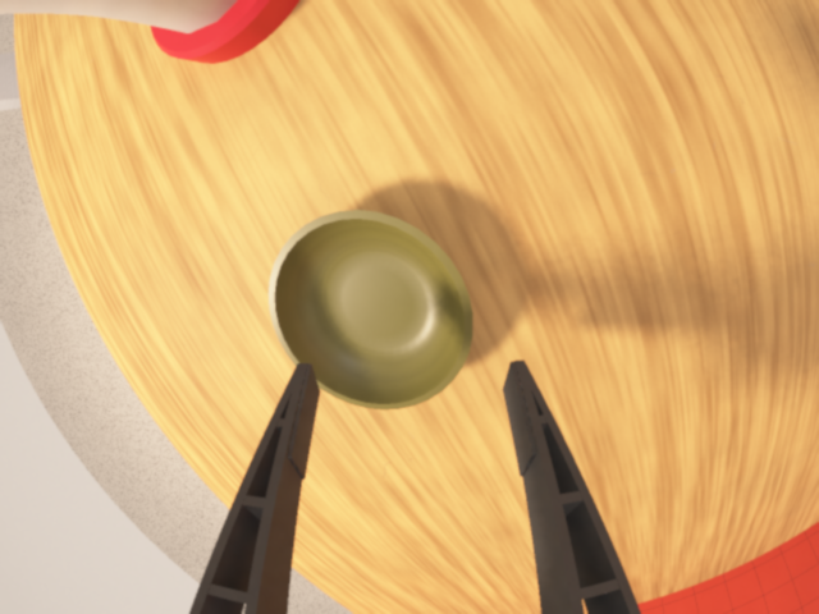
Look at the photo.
fingertip distance (the bowl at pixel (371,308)) (centimetres) = 4.5
required lateral move for the spot at pixel (454,69) = right
Euclidean distance to the spot at pixel (687,192) from fingertips (centimetres) = 12.6
L/R offset from the fingertips to the spot at pixel (292,242) (centimetres) = left 4.4
